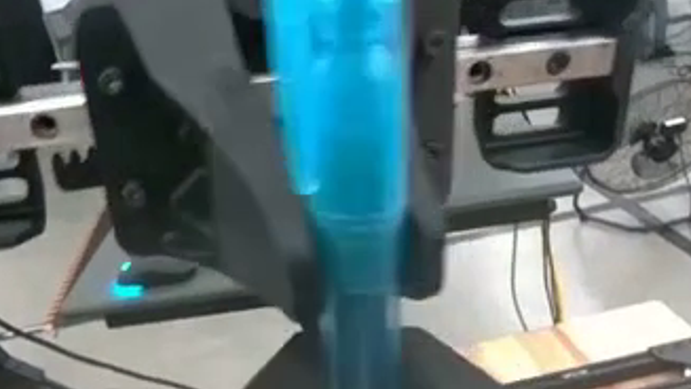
Q: How far away from the viewer does pixel (664, 187) sit? [centimeters] Roughly is fine.
A: Approximately 319 centimetres
Q: What's the distance to pixel (487, 301) from the camera position? [centimeters] Roughly is fine.
A: Approximately 259 centimetres
Q: Which is more close to camera, pixel (586, 153) or pixel (265, 258)?
A: Pixel (265, 258)
Q: How far do you reckon pixel (324, 368) is from pixel (487, 301)? [centimeters] Roughly is fine.
A: Approximately 258 centimetres
Q: Tell me how far into the scene pixel (324, 368) sits, measured from the camera. [centimeters] Roughly is fine.
A: Approximately 9 centimetres
Q: Give me the direct distance from pixel (265, 258) to pixel (609, 47). [centimeters] Roughly is fine.
A: Approximately 12 centimetres
Q: Any idea how far pixel (586, 153) is from pixel (664, 187)? [centimeters] Roughly is fine.
A: Approximately 330 centimetres
Q: Give the depth of pixel (609, 47) relative to the camera. [centimeters] Roughly is fine.
A: Approximately 18 centimetres
